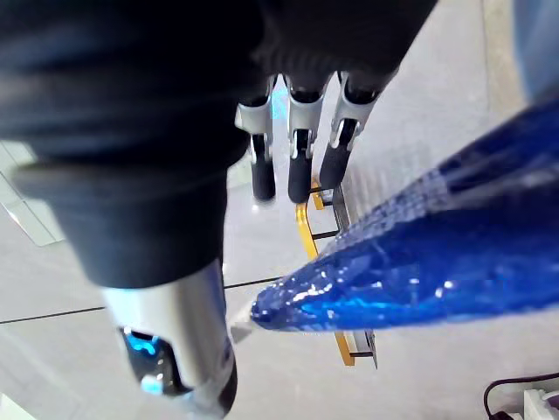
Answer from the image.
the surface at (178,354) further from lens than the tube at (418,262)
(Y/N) Y
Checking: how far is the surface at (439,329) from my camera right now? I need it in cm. ~50.0 cm
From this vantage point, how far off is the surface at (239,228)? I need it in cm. ~48.8 cm
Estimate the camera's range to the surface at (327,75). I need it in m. ~0.081 m
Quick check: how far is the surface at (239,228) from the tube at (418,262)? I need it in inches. ~17.4 in
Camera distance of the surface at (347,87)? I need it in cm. ~11.2 cm
